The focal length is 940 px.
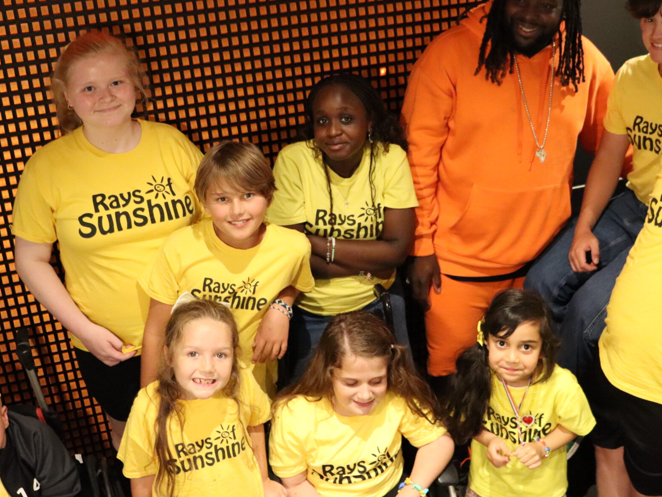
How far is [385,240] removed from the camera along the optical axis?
11.0 ft

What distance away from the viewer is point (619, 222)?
3.42m

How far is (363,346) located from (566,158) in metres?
1.12

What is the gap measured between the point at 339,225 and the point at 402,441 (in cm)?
85

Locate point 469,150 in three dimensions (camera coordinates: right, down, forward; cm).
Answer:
(50, -36, 339)

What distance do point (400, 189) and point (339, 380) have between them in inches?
29.8

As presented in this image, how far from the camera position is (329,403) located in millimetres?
3036

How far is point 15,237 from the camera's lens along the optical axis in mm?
3190

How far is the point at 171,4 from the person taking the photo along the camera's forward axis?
11.2 feet

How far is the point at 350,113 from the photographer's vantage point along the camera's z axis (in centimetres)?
317

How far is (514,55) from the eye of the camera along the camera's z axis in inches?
130

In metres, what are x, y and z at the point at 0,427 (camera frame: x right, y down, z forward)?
(-1.03, 0.56, 2.99)

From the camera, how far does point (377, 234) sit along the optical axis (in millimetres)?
3383

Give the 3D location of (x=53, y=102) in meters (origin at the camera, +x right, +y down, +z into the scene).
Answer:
(-1.01, -0.53, 3.49)

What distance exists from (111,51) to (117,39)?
150 mm

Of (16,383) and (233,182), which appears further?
(16,383)

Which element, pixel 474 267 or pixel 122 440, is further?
pixel 474 267

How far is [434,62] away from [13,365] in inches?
80.6

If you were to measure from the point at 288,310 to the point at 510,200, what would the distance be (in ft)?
3.03

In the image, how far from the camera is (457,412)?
310 centimetres

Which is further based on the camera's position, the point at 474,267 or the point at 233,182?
the point at 474,267
